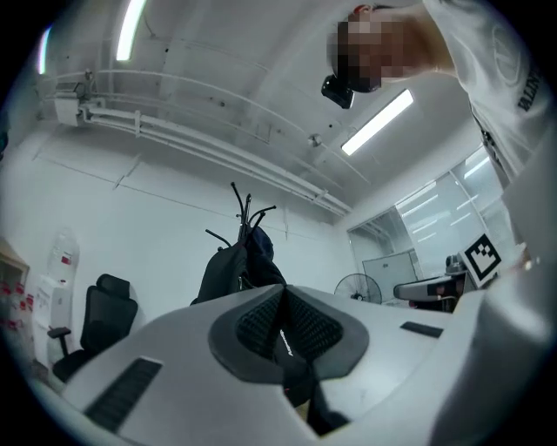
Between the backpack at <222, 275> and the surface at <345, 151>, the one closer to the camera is the backpack at <222, 275>.
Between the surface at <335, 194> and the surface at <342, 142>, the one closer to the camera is the surface at <342, 142>.
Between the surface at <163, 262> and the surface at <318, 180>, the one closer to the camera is the surface at <163, 262>.
